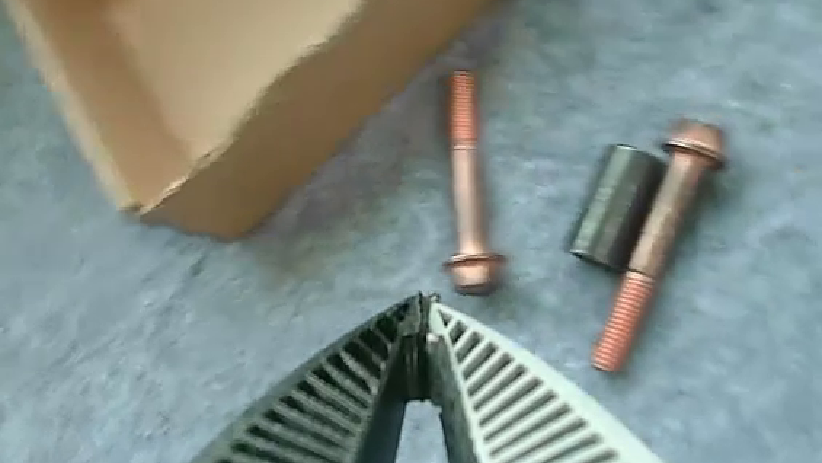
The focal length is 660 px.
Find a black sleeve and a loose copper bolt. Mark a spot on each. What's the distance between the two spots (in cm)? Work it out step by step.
Black sleeve: pixel (616, 206), depth: about 18.3 cm
Loose copper bolt: pixel (466, 176), depth: about 20.4 cm
Difference across the image: about 4.3 cm
Depth difference = 20.4 - 18.3 = 2.1 cm
Straight-line distance = sqrt(difference across the image^2 + depth difference^2) = sqrt(4.3^2 + 2.1^2) = 4.8 cm
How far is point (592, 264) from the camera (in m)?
0.19
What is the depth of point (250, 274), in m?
0.23
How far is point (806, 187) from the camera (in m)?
0.18
